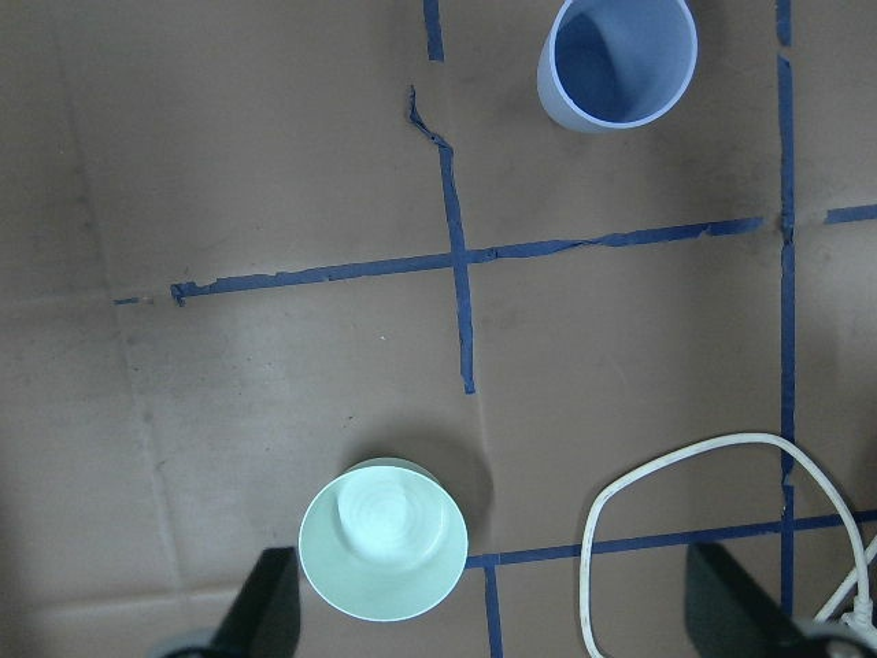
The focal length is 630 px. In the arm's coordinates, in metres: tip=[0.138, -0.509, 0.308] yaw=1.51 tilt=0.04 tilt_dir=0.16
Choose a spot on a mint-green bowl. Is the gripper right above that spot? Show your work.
Mint-green bowl: pixel (383, 542)
Going straight down, the gripper lands at: (455, 352)
Gap right in the picture ≈ -0.058 m
Gap up in the picture ≈ -0.149 m
Picture right, in the arm's axes = (cos(yaw), sin(yaw)) = (cos(1.51), sin(1.51)) = (0.061, 0.998)
Picture up, in the arm's axes = (-sin(yaw), cos(yaw)) = (-0.998, 0.061)
Move = gap right * picture right + gap up * picture up = -0.058 * (0.061, 0.998) + (-0.149) * (-0.998, 0.061) = (0.145, -0.067) m
Target = tip + move = (0.138, -0.509) + (0.145, -0.067) = (0.283, -0.576) m
Length of the move = sqrt(0.145^2 + (-0.067)^2) = 0.160 m
Lined up (within 0.02 m)? 0.160 >= 0.02, so no
